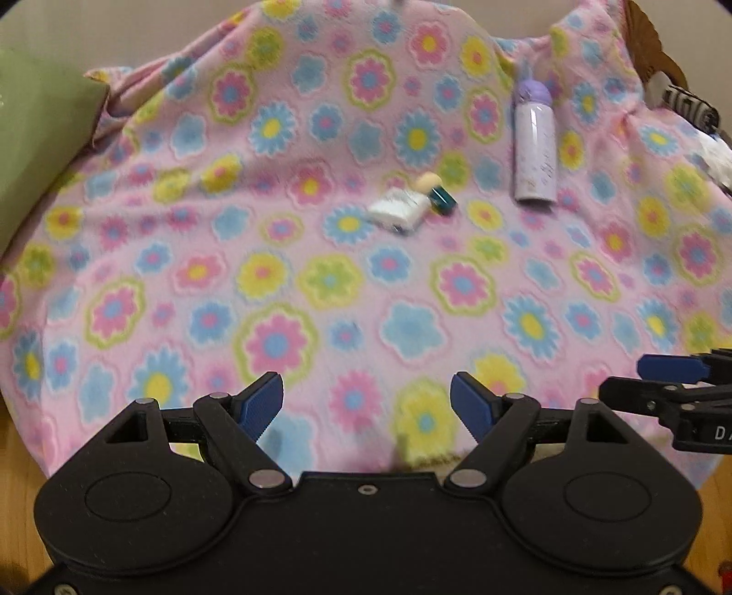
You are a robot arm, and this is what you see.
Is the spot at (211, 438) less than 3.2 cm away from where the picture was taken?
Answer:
no
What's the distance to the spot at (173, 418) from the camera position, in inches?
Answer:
Looks like 3.3 in.
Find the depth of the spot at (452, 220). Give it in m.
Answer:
About 0.406 m.
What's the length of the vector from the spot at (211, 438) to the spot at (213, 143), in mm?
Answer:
roughly 415 mm
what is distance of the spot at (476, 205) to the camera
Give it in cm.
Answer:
Somewhere near 42.9 cm.
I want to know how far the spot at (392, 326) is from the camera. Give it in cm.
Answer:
Maybe 28.9 cm.
